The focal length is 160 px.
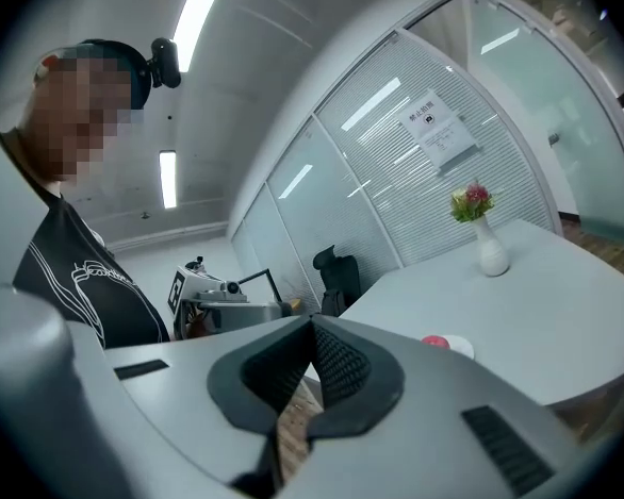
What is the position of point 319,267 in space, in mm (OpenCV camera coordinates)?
(77, 176, 1552)

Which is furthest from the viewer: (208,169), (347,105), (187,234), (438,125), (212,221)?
(212,221)

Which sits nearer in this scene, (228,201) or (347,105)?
(347,105)

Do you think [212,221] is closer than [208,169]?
No

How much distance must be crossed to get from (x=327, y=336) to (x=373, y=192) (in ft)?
4.165

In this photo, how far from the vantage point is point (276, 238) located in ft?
7.458

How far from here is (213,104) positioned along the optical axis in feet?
5.481

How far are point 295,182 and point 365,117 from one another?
995mm

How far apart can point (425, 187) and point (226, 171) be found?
12.204ft

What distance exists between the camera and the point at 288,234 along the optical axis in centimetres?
205.0

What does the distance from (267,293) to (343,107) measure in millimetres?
1938

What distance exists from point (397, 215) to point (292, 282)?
165.8 cm

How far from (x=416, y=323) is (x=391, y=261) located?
2.748ft

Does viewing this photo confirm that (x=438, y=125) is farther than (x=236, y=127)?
No

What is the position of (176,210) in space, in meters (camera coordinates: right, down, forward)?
(-3.252, -0.892, 3.128)

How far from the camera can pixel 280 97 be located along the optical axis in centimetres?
157.3

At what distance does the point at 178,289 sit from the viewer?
0.590 feet

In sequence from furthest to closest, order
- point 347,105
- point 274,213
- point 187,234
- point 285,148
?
point 187,234 > point 274,213 > point 285,148 > point 347,105

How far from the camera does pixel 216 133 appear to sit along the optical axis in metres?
2.174

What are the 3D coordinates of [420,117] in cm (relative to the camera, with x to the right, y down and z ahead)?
(72.2, -87.4, 74.6)

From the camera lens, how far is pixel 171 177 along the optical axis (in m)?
1.706

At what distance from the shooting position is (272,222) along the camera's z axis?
2260mm

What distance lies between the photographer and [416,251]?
1033mm
